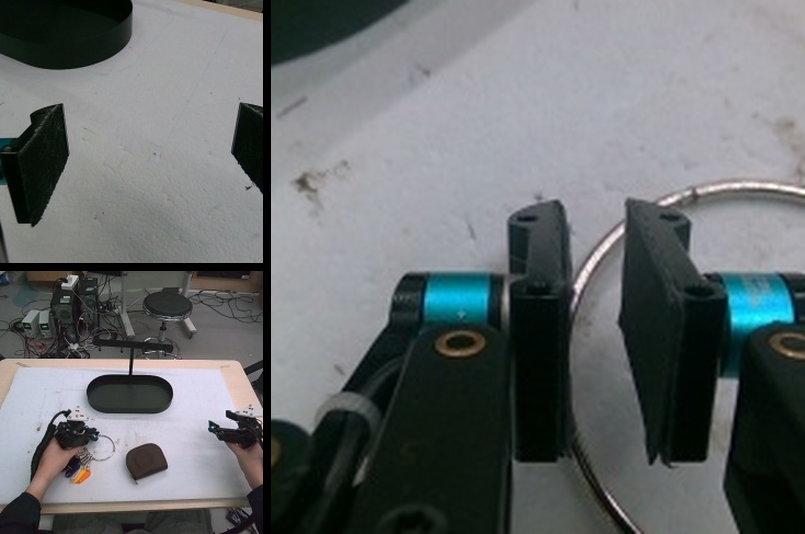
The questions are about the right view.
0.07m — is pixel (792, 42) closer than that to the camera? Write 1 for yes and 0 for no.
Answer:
0
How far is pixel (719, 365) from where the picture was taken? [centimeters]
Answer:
7.7cm
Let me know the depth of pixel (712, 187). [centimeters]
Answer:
13.4cm
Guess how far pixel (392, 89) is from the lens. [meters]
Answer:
0.145m
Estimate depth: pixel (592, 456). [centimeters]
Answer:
11.0cm
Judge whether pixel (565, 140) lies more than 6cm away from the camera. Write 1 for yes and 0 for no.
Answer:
1
